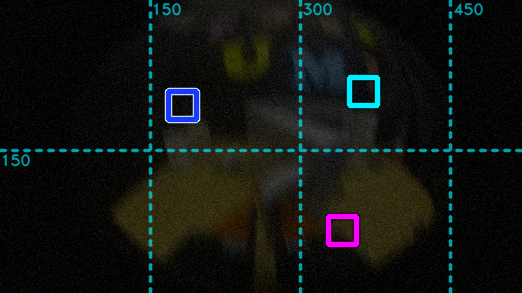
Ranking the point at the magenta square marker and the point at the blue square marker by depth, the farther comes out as the point at the blue square marker.
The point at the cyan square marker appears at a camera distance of 547 mm.
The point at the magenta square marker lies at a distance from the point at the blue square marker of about 1071 mm.
